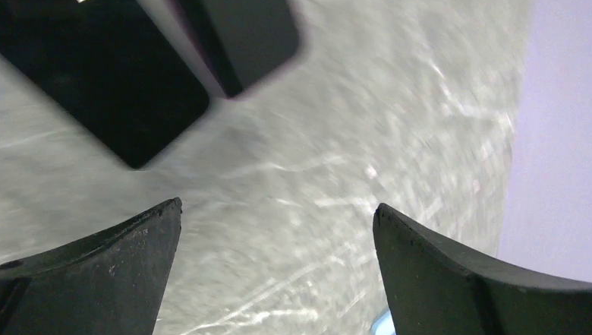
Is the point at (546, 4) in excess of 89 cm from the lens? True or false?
false
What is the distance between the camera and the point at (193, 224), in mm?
Estimated at 237 mm.
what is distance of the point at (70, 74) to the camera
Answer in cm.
15.9 cm from the camera.
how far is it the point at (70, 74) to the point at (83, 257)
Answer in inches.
Straight line: 4.7 in.
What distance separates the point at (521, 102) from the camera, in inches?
The depth is 18.1 in.
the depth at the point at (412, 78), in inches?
12.1 in, roughly.
